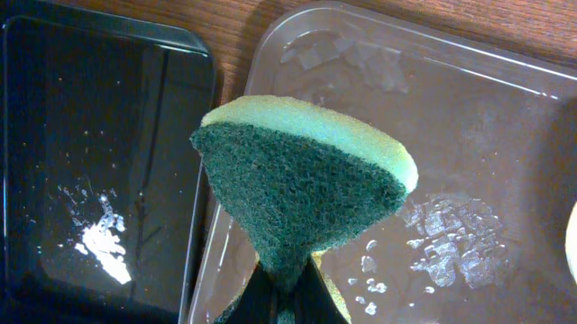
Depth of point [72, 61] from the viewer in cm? Somewhere near 22 centimeters.
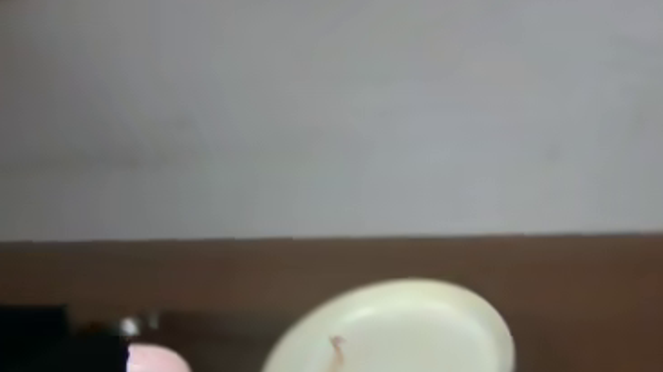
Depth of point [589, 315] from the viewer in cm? Somewhere near 48 centimeters.
